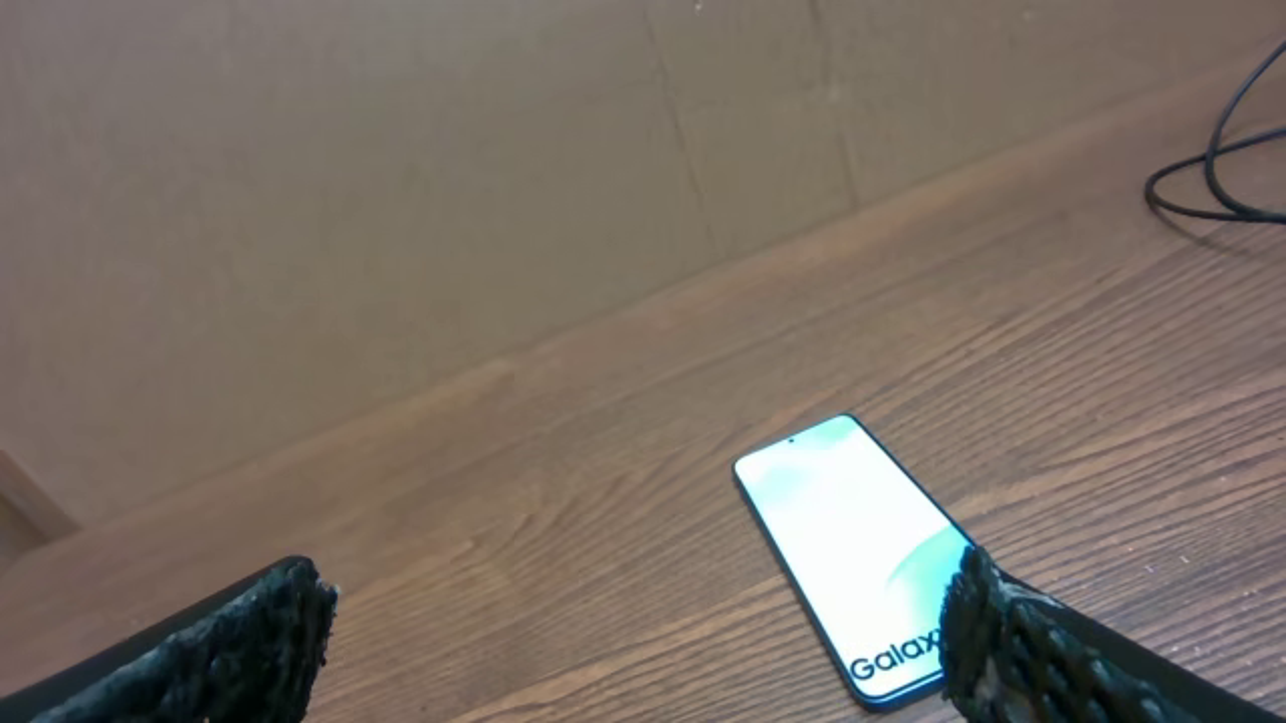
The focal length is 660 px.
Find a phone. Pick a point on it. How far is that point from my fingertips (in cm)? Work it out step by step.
Where the fingertips would meet: at (638, 593), depth ≈ 9.5 cm
Phone: at (869, 541), depth ≈ 29.5 cm
Ahead = object depth - fingertip depth = 29.5 - 9.5 = 20.0 cm
Right of the fingertips ≈ 10.2 cm
Down from the fingertips ≈ 4.7 cm
Straight-line distance = √(ahead² + right² + down²) = √(20.0² + 10.2² + 4.7²) = 22.9 cm
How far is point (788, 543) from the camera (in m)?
0.310
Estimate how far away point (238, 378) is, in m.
0.595
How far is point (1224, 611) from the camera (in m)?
0.227
